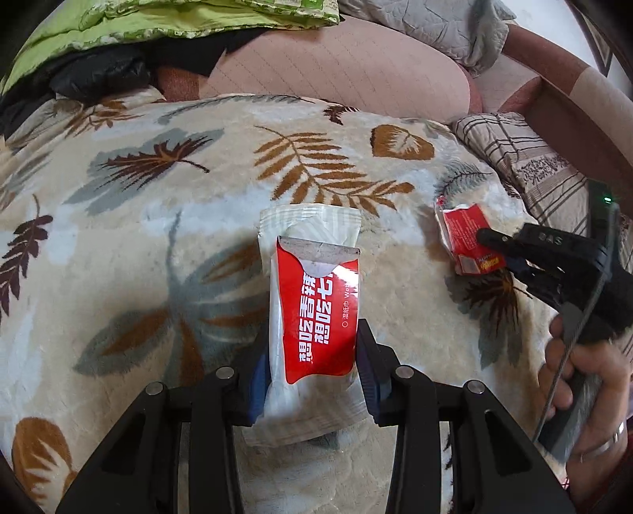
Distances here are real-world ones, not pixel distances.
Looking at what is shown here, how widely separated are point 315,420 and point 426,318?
0.11m

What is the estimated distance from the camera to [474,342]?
0.508 feet

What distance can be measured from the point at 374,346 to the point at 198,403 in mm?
69

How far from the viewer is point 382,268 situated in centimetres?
17.0

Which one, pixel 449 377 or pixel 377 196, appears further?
pixel 377 196

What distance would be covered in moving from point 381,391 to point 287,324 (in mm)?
44

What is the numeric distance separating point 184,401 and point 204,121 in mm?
295

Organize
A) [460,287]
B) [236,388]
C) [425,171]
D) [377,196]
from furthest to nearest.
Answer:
[425,171], [377,196], [460,287], [236,388]

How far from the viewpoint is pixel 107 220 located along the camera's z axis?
0.13 m

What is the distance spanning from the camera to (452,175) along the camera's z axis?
11.83 inches

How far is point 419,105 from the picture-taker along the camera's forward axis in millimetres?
423

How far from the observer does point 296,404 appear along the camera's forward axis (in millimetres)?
88

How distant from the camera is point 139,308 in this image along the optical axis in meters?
0.11

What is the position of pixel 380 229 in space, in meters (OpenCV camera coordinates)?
(0.053, -0.027, 0.191)

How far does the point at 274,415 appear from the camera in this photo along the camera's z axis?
85 mm

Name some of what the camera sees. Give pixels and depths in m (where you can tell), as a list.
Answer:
- striped pillow (526, 158)
- wet-wipe packet (315, 312): 0.098 m
- leaf-patterned blanket (178, 222): 0.146 m
- pink cushion (336, 67): 0.337 m

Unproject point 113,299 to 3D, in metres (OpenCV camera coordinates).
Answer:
(-0.119, 0.021, 0.106)

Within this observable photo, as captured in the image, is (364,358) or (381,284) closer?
(364,358)
